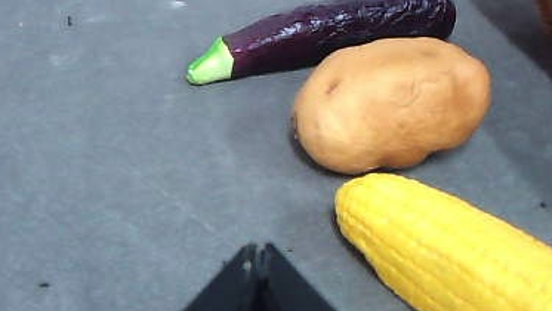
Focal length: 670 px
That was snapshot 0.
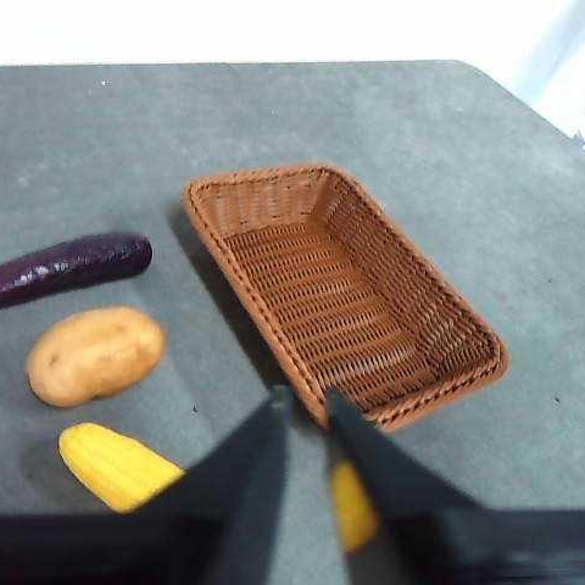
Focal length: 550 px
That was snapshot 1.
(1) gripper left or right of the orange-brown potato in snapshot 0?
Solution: Left
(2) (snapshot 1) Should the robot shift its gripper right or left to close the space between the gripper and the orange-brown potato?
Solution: Left
